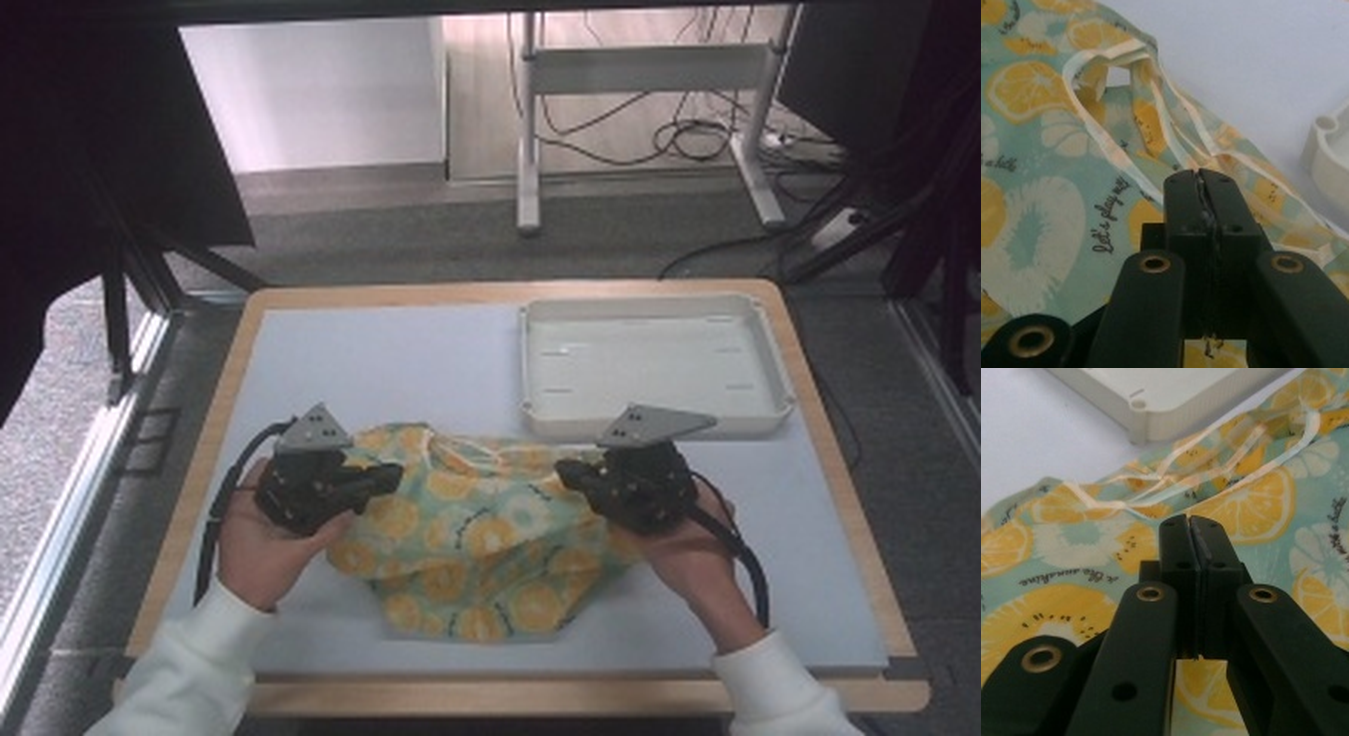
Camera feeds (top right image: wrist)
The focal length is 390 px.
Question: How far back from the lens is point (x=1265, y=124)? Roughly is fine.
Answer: about 12in

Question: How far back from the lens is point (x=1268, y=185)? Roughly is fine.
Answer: about 9in

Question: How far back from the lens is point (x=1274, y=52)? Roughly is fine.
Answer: about 14in

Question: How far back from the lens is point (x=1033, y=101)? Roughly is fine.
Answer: about 8in

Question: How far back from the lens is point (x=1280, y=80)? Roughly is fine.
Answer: about 13in

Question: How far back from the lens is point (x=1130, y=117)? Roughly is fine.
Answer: about 10in

